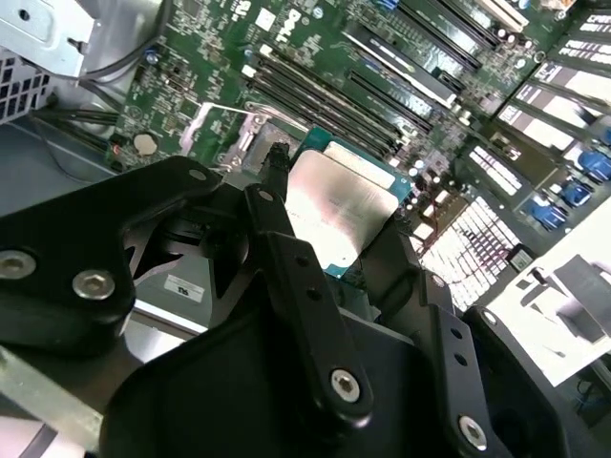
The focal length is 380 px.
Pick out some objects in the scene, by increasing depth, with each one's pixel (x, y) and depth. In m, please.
black cable: [153, 40]; 0.286 m
black RAM slot: [408, 15]; 0.296 m
black RAM slot: [459, 18]; 0.296 m
green motherboard: [288, 67]; 0.315 m
black RAM slot: [445, 77]; 0.317 m
black RAM slot: [301, 74]; 0.318 m
black RAM slot: [288, 100]; 0.329 m
black RAM slot: [321, 101]; 0.330 m
black cable: [92, 87]; 0.338 m
black RAM slot: [423, 125]; 0.340 m
black cable: [89, 116]; 0.346 m
black cable: [65, 127]; 0.353 m

